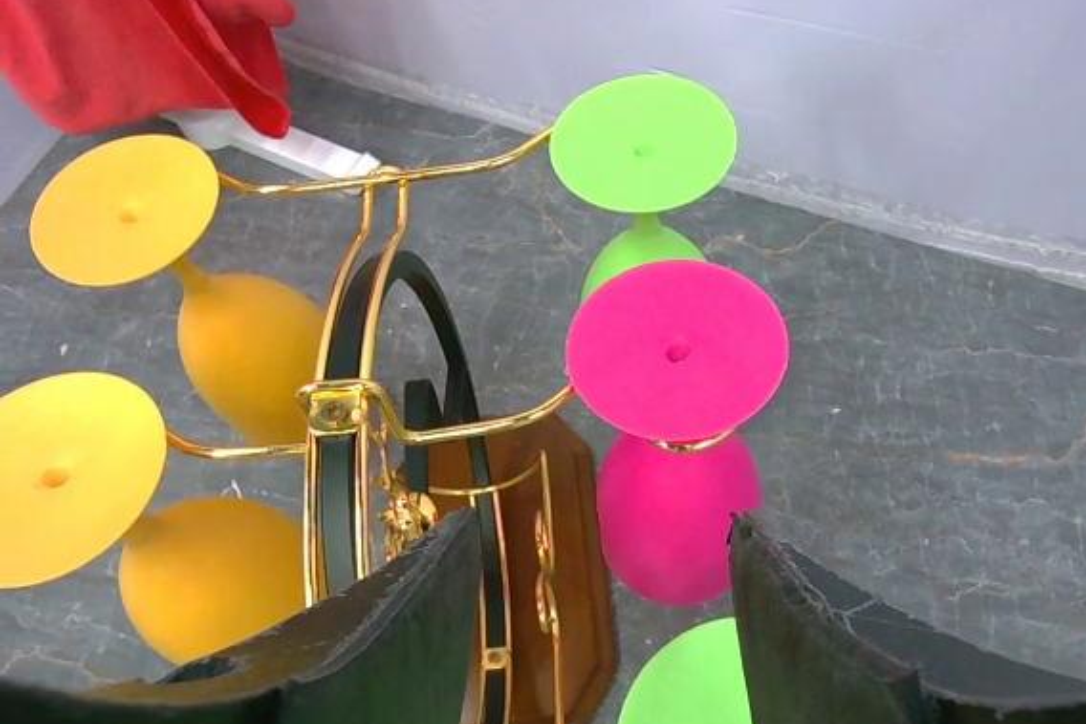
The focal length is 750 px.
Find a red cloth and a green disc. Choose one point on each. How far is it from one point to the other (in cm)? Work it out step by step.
Red cloth: at (96, 60), depth ≈ 52.8 cm
Green disc: at (643, 142), depth ≈ 30.1 cm
Offset across the image ≈ 41.0 cm
Depth offset = 52.8 - 30.1 = 22.7 cm
Total distance = √(offset across the image² + depth offset²) = √(41.0² + 22.7²) = 46.9 cm
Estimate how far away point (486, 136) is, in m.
0.645
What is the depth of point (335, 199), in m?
0.630
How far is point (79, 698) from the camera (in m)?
0.041
